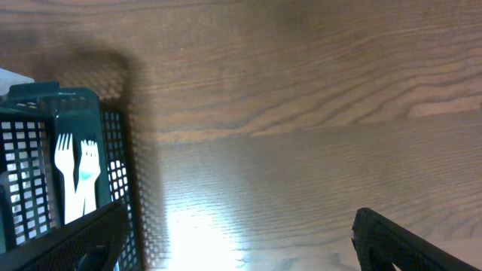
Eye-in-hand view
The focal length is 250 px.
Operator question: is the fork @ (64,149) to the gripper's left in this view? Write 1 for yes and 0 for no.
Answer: 1
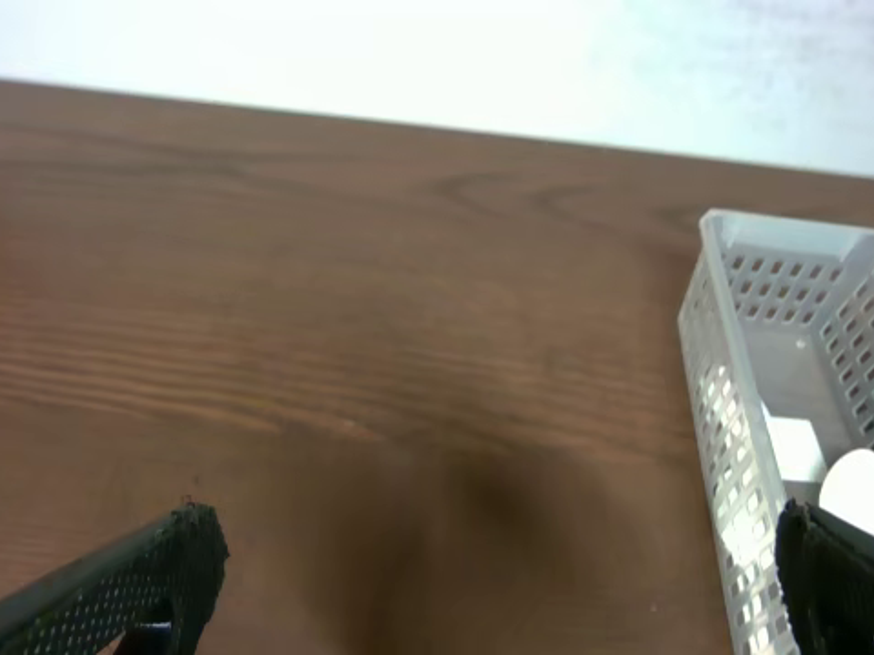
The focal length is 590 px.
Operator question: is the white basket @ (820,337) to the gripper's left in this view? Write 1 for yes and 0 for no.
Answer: 0
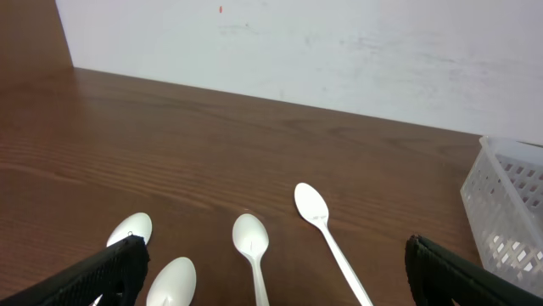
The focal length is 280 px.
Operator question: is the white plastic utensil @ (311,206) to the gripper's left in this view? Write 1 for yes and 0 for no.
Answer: 0
